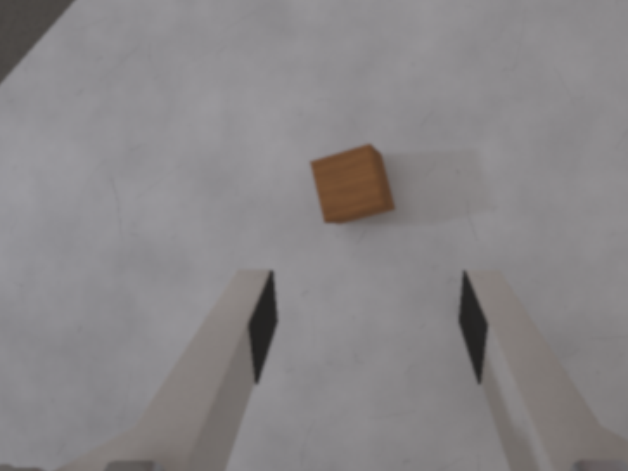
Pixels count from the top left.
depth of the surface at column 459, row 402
8 in.
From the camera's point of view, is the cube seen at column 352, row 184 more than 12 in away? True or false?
False.
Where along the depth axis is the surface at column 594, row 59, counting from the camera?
7 in.
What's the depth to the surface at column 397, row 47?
9 in.
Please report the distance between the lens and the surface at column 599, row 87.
7 in.
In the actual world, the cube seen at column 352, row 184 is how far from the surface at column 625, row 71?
5 in.
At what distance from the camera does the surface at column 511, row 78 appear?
8 in.
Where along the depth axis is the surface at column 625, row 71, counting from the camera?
7 in.
